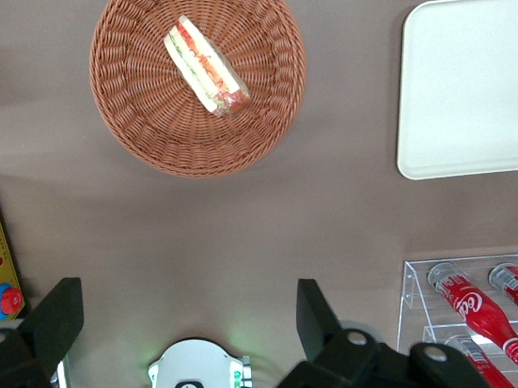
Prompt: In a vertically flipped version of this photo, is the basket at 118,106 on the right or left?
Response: Left.

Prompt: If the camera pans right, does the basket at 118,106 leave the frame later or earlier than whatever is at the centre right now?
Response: Earlier.

